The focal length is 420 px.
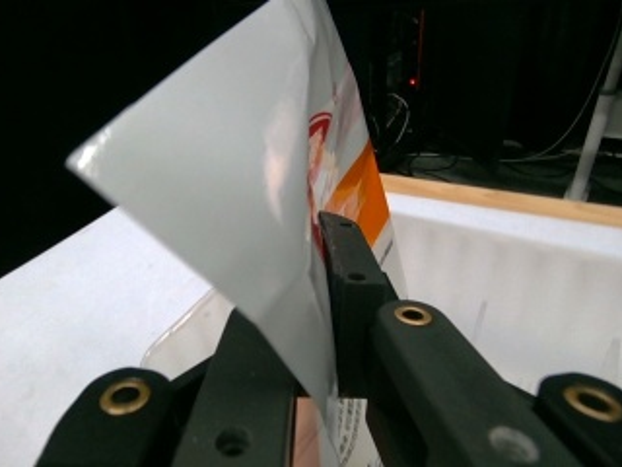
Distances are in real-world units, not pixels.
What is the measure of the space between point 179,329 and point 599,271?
0.532 feet

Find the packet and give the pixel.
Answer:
(275, 195)

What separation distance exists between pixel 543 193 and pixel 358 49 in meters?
0.843

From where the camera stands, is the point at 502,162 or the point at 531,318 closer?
the point at 531,318

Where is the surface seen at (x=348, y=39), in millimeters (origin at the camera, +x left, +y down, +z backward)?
(-116, -604, -1327)

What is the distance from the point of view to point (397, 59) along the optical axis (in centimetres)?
176.6

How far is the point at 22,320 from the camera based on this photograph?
0.297m

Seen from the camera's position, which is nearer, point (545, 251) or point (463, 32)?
point (545, 251)

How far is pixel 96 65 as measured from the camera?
39.96 inches

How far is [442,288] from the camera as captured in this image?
203mm

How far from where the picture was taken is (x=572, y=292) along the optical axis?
0.176 m

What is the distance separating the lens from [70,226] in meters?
1.047

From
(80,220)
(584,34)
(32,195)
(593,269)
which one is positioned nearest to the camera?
(593,269)

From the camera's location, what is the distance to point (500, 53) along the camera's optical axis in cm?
135.6

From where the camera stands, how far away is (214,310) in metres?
0.170

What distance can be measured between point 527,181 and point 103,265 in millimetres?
1672

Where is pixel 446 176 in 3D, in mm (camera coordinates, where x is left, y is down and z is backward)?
(-544, -233, -1763)

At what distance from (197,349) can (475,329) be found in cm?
12.4
